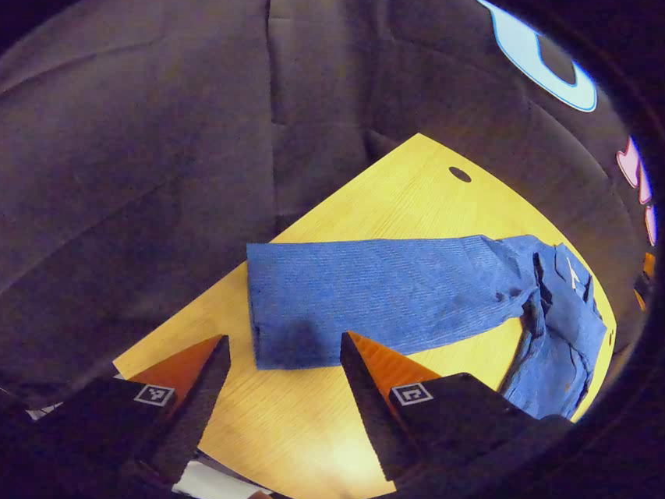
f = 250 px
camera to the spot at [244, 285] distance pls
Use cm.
I'd say 23.6 centimeters.

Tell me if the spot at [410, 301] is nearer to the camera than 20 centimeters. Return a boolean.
False

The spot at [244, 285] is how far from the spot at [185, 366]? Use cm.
Around 14.8 centimeters.

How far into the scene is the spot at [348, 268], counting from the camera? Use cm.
About 27.2 centimeters.

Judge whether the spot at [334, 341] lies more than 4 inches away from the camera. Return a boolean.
True

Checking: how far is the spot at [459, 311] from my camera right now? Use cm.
Close to 25.3 centimeters.

